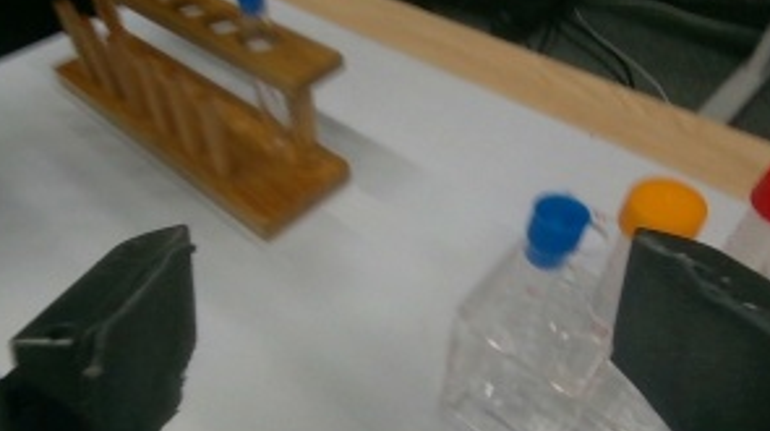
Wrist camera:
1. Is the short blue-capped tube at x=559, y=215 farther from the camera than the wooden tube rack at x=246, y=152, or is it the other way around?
the wooden tube rack
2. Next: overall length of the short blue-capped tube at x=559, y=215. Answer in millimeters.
23 millimeters
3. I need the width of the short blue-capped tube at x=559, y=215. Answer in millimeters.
14 millimeters
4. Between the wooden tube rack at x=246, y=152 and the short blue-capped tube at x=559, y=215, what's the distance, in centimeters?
22.2 centimeters
